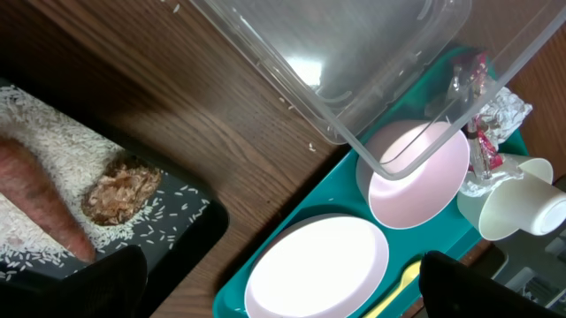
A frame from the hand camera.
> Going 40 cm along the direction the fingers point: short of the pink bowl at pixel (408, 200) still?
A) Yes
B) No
B
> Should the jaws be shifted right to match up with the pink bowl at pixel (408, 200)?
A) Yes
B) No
A
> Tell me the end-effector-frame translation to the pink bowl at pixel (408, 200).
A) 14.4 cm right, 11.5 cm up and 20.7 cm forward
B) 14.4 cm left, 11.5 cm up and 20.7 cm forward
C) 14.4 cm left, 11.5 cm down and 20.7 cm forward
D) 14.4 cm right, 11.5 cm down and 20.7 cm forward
D
